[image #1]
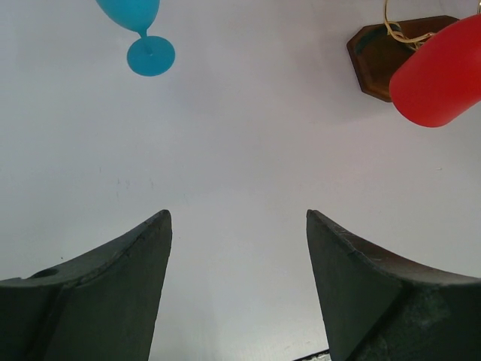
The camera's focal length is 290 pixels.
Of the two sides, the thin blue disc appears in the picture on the left.
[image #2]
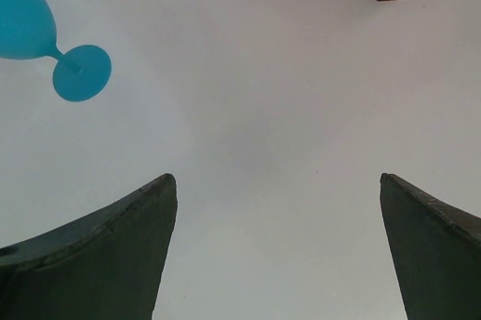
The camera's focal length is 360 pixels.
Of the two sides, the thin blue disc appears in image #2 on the left.
